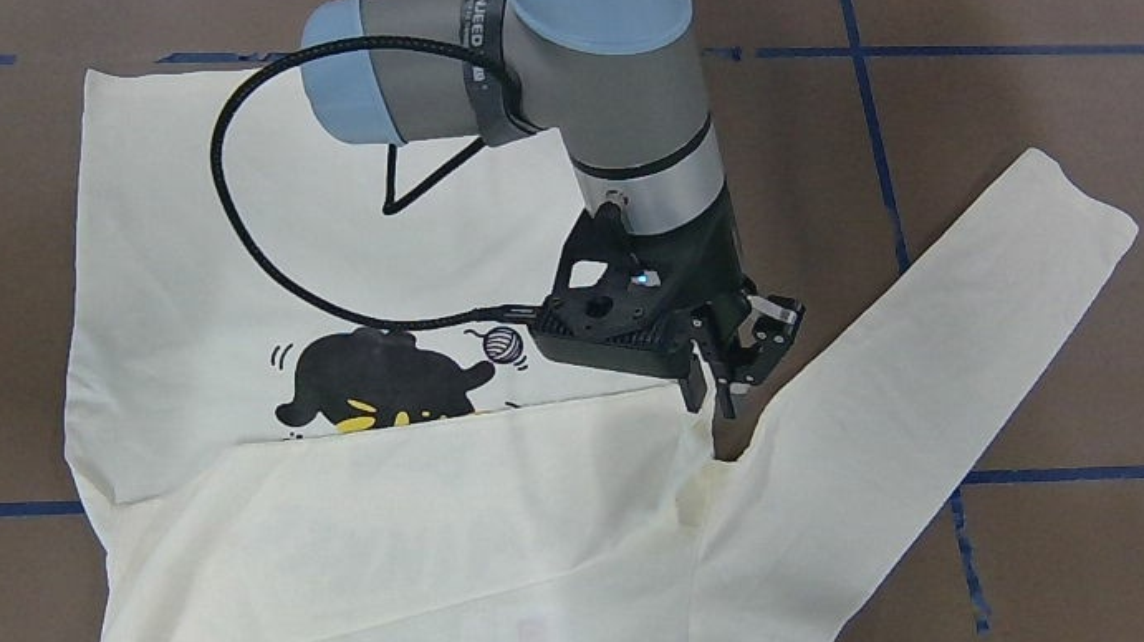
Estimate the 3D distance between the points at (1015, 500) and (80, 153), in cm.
77.8
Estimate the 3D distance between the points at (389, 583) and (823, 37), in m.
0.618
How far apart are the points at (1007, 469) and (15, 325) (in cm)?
76.2
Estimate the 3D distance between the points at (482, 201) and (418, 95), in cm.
38.8
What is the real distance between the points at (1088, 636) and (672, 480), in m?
0.314
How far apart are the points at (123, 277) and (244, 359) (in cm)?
12.2
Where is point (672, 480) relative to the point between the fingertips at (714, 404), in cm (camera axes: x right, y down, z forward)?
-1.4, 5.9, 8.3
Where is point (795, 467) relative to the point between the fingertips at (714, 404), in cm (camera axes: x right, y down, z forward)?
8.2, 5.2, 11.1
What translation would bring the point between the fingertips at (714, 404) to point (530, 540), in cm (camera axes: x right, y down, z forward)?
-11.6, 10.1, 8.1
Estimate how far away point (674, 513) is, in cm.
83.2
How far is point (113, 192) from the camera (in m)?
0.918
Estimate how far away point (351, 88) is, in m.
0.558
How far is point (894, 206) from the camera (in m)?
0.960
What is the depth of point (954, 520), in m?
0.846
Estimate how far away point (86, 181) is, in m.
0.922
